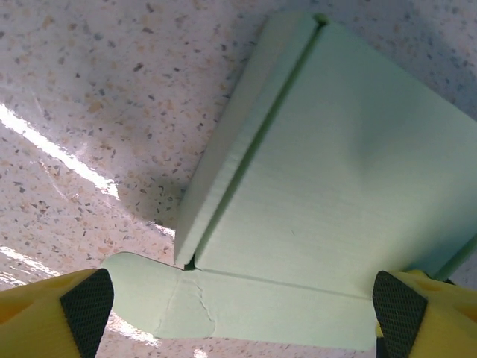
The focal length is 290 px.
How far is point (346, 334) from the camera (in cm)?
16.9
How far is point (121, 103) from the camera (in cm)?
12.1
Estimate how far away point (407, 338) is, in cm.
7.6
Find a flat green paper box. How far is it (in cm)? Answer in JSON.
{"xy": [335, 171], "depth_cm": 11.6}
